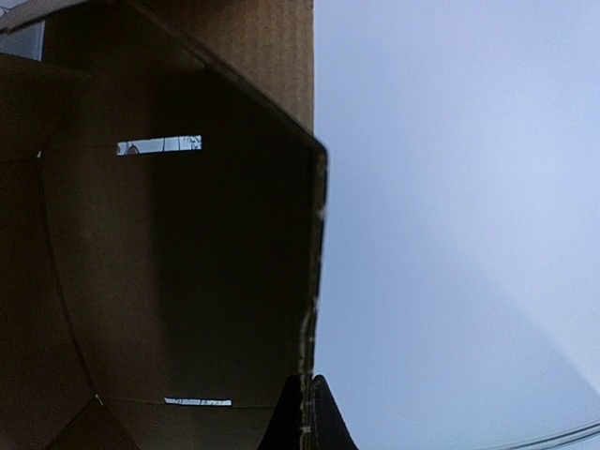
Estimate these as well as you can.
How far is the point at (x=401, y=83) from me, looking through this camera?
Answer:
around 37.3 cm
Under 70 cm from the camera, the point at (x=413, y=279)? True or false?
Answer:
true
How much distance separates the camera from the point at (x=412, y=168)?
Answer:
around 40.1 cm
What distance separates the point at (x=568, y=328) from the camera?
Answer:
around 45.0 cm
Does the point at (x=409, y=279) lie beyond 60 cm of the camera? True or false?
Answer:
false
